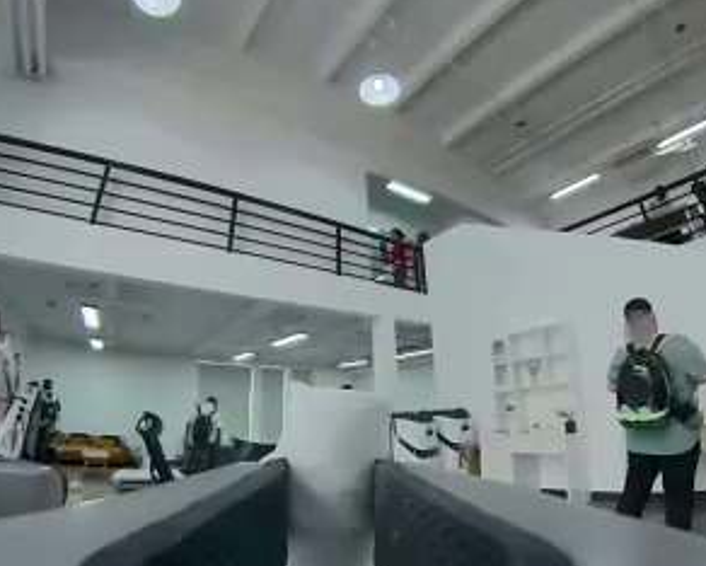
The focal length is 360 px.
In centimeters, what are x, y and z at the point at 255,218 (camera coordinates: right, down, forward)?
(-119.6, -79.0, 436.2)

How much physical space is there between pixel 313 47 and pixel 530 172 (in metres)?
5.106

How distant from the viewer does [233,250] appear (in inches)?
155.38

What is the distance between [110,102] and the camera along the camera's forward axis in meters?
3.644

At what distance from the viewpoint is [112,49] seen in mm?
3716

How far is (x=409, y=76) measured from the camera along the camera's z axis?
536.1 centimetres

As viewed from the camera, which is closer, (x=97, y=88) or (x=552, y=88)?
(x=97, y=88)

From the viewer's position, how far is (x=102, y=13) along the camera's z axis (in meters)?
3.663

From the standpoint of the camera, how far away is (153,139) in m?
3.893

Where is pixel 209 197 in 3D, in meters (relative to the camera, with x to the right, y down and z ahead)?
(-1.688, -1.019, 4.080)

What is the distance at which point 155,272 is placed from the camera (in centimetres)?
325.3

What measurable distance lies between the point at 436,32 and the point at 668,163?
552.6 centimetres

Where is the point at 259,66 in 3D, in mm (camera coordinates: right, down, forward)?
(-1354, -3218, 4891)

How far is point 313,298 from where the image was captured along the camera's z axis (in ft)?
13.738

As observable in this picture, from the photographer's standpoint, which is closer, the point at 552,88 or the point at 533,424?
the point at 533,424

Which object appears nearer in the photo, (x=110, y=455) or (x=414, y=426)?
(x=414, y=426)

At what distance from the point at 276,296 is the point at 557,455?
3490 mm

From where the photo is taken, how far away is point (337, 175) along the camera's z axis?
5.301 meters

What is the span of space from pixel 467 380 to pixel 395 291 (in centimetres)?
149.6

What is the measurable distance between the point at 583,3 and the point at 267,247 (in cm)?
554.4

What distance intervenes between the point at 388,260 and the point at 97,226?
12.667ft
